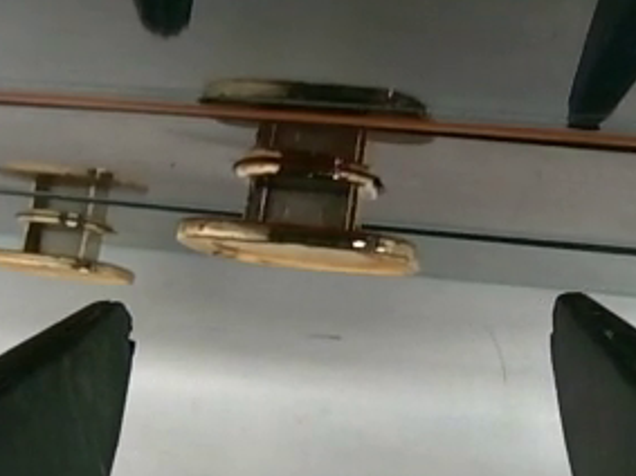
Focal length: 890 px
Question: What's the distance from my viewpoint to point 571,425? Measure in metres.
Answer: 0.134

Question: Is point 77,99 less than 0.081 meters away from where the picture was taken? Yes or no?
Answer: No.

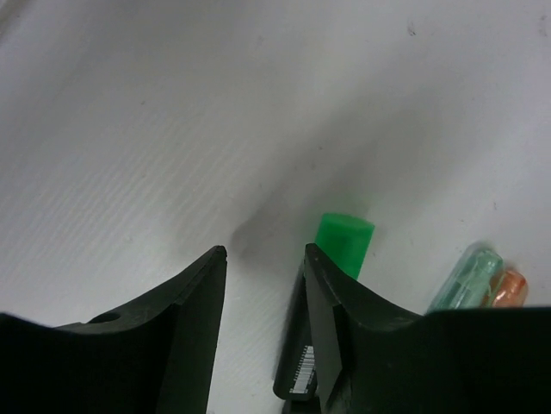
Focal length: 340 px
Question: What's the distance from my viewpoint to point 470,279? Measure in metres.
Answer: 0.176

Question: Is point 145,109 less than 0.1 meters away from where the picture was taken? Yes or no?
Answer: No.

